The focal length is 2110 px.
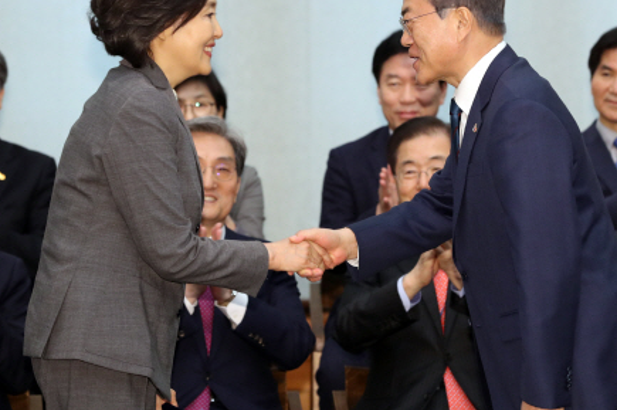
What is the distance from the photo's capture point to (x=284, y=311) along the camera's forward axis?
20.8ft

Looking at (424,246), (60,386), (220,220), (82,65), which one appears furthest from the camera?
(82,65)

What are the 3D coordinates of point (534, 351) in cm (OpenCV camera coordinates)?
(44, 28, 411)

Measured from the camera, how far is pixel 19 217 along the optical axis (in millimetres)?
7931

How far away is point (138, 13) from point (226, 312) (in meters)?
2.00

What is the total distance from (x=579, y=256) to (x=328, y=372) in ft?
9.79

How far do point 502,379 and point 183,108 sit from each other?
3.94m

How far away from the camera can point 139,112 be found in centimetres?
408

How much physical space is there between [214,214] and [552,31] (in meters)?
3.82

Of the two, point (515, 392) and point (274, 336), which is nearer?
point (515, 392)

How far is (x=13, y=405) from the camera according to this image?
21.2ft

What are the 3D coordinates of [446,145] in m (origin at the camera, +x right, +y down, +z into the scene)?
(0.45, -0.19, 6.84)

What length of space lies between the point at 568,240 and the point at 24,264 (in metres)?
3.13

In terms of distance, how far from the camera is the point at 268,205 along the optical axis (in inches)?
395

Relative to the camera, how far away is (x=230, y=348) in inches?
245

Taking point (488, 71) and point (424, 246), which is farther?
point (424, 246)

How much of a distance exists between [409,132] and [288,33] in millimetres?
3034

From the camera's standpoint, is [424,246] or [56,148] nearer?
[424,246]

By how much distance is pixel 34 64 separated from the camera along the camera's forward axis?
9771 millimetres

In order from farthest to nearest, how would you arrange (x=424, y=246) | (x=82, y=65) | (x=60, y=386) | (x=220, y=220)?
1. (x=82, y=65)
2. (x=220, y=220)
3. (x=424, y=246)
4. (x=60, y=386)

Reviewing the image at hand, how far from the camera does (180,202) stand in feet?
13.7

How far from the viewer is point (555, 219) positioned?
4.15m

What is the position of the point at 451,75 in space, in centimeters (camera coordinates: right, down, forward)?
(33, -30, 483)
